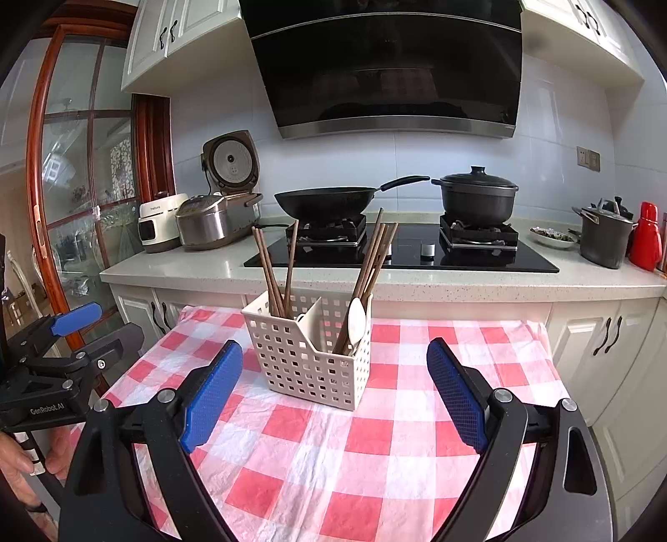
1. Which has the lower depth value, point (x=200, y=340) or the pale spoon at (x=357, y=321)?
The pale spoon at (x=357, y=321) is nearer.
2. At what distance from the camera does point (x=221, y=187) appear, in inches?
Roughly 41.4 in.
3. At what distance from the camera does point (x=152, y=224) appear, in inches?
Approximately 33.2 in.
4. Of point (x=399, y=161) and point (x=487, y=223), which one is farther from the camera?
Probably point (x=399, y=161).
